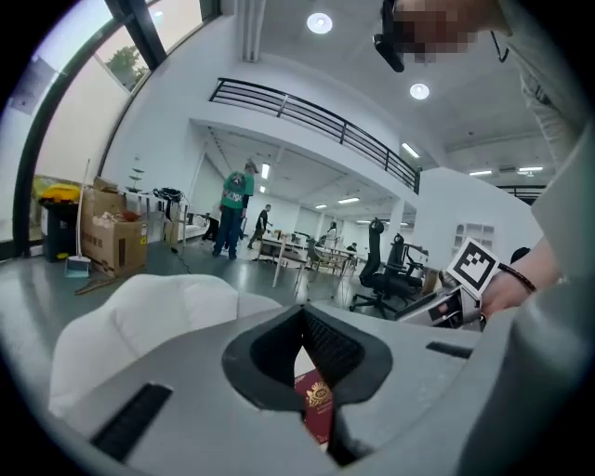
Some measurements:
Seen from the camera, pixel (275, 125) lies at a depth of 232 centimeters.
Relative to the camera, pixel (379, 230) sits at a depth of 163 centimeters.
Depth-wise, of pixel (350, 111) and pixel (249, 156), the nearer is pixel (350, 111).
Measured in 3D, the distance from pixel (287, 205) to pixel (379, 230) is 564 centimeters.
